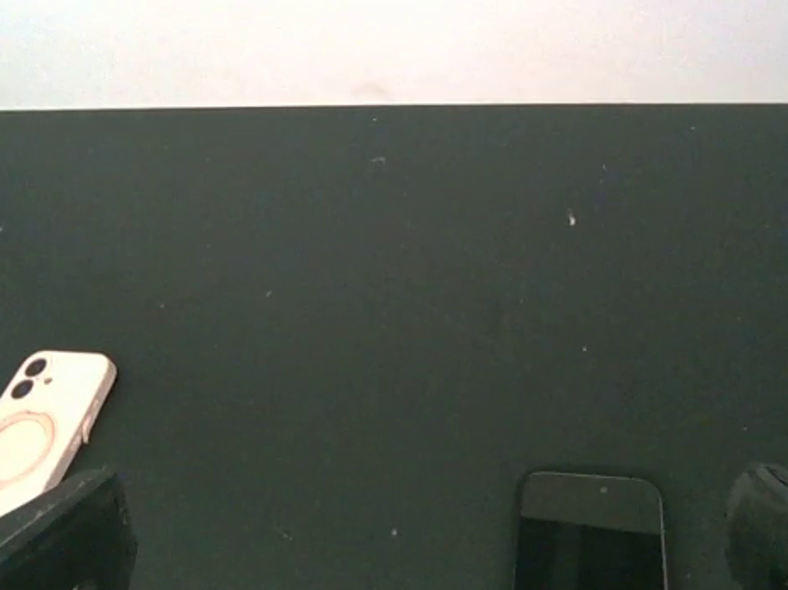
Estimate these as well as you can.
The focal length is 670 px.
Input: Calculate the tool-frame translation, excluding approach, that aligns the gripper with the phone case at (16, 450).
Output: 0.264 m left; 0.219 m down
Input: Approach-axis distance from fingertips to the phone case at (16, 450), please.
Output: Roughly 0.257 m
